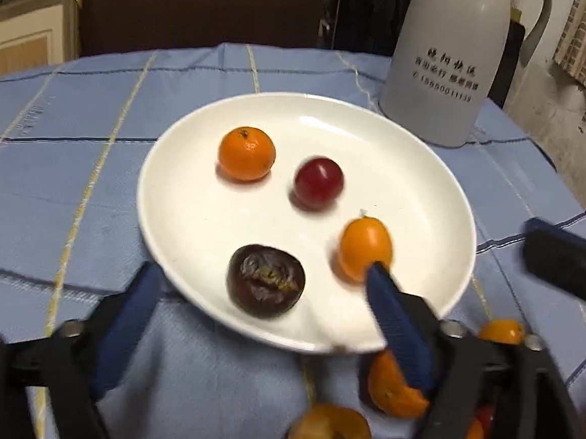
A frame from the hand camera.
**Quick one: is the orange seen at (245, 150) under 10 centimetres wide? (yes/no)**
yes

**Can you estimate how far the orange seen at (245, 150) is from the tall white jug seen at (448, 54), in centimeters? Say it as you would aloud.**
twenty-five centimetres

